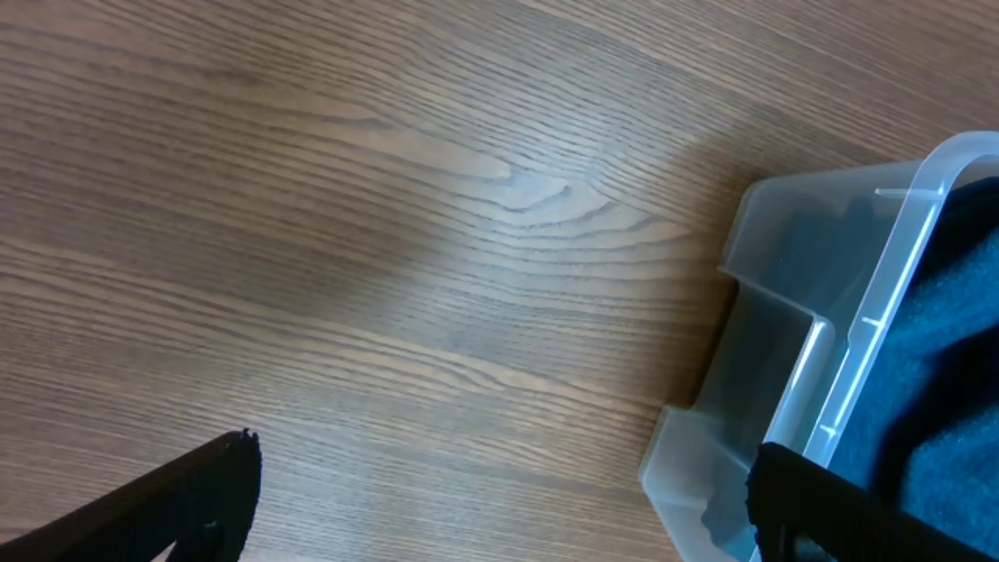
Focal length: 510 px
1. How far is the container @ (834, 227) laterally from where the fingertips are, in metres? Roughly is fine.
0.17 metres right
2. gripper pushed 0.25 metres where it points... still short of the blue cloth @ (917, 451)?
no
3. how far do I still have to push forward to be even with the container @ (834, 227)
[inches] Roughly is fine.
7 inches
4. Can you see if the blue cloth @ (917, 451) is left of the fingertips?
no
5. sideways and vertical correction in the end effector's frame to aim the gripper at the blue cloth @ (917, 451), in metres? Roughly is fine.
0.20 metres right, then 0.10 metres down
